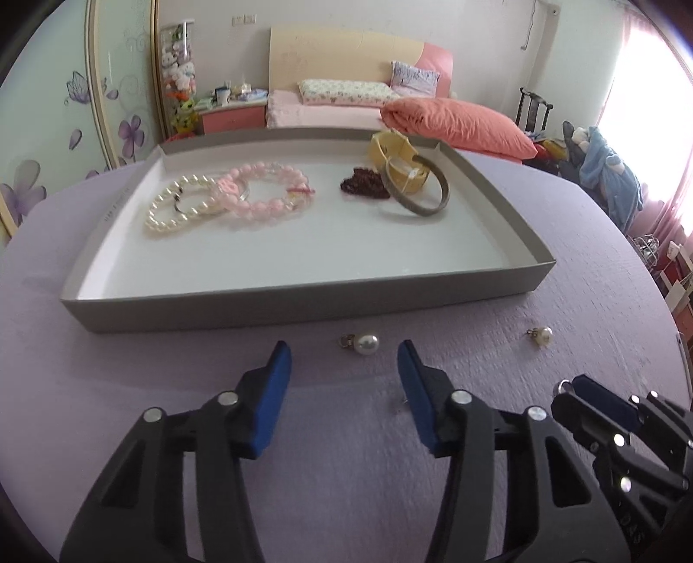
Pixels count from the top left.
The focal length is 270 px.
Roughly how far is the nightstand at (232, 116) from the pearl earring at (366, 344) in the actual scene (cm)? The distance is about 185 cm.
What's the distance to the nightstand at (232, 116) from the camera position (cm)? 139 cm from the camera.
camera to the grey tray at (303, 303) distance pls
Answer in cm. The grey tray at (303, 303) sits about 12 cm away.
